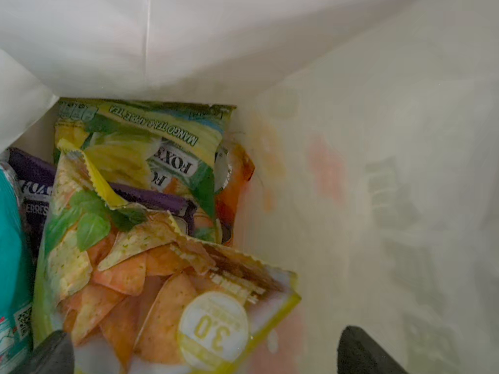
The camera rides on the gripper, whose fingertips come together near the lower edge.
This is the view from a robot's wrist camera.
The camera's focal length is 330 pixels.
Give the end-effector-frame move to the yellow packet seen at (166, 304), all three parts.

Left by 0.011 m, up by 0.010 m, forward by 0.007 m

From this vantage point, how far off is the purple packet seen at (33, 170)?
A: 0.365 m
B: 0.196 m
C: 1.270 m
D: 0.681 m

B

Please report the left/right offset of the purple packet seen at (33, 170) from the gripper.
A: left by 0.101 m
B: right by 0.101 m

A

